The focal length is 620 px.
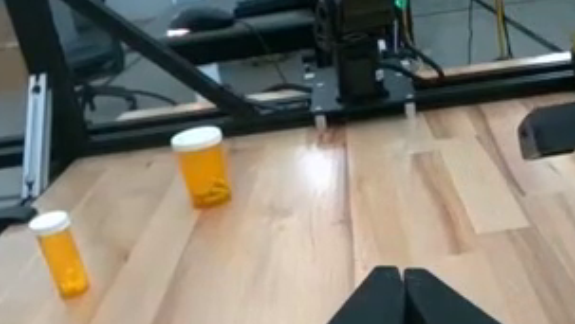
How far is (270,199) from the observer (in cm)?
56.5

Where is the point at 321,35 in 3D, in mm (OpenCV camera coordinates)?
(42, -151, 738)

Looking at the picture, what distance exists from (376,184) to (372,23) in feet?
0.747

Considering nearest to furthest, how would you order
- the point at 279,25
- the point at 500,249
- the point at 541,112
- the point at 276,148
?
the point at 541,112, the point at 500,249, the point at 276,148, the point at 279,25

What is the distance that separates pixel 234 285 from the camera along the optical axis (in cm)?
43.8

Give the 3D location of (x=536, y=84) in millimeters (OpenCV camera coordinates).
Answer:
(296, -93, 712)

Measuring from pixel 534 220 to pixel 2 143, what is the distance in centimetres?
65.6

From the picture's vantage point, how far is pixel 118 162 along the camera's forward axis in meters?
0.735

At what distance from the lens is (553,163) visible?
1.750 feet

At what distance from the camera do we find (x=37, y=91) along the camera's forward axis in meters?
0.735

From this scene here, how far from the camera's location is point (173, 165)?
0.694 metres

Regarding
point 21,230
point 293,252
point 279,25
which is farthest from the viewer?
point 279,25

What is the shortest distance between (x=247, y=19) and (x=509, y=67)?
55.0 centimetres

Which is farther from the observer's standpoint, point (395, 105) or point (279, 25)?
point (279, 25)

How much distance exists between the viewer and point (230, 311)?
1.323 feet

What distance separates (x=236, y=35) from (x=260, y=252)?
28.15 inches

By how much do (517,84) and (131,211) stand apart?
457 millimetres

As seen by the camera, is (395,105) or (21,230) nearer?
(21,230)

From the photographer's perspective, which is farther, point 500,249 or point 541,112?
point 500,249

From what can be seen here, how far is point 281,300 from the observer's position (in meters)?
0.407

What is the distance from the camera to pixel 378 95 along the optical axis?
0.739m

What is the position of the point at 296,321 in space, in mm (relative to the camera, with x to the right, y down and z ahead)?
(7, 98, 378)

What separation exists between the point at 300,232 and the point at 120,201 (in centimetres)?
21.2
